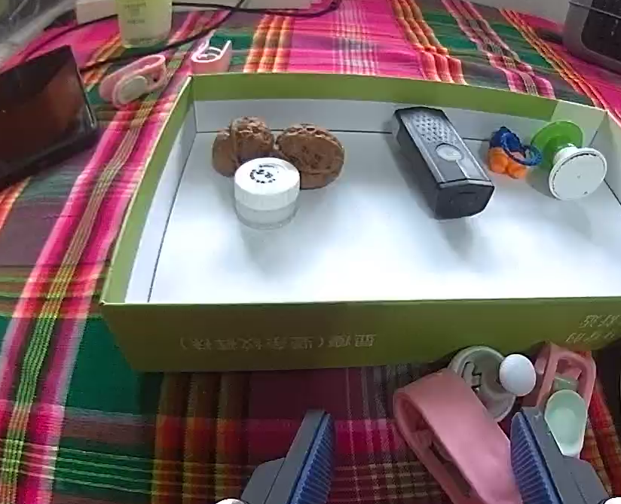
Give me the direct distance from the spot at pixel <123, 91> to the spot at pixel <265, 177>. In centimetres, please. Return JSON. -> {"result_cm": 14.4}
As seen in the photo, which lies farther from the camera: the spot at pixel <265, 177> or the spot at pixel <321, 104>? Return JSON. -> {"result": "spot at pixel <321, 104>"}
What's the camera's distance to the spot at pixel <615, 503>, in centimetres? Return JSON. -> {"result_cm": 6.2}
